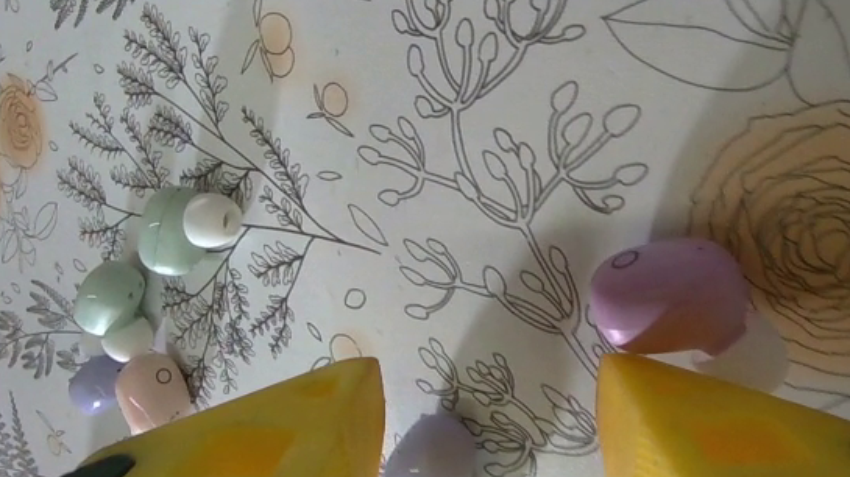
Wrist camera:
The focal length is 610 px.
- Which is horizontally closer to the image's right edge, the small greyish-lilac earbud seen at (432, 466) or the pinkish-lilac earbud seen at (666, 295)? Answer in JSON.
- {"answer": "the pinkish-lilac earbud"}
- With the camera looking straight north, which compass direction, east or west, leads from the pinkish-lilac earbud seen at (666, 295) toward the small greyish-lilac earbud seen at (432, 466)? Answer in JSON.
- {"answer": "west"}
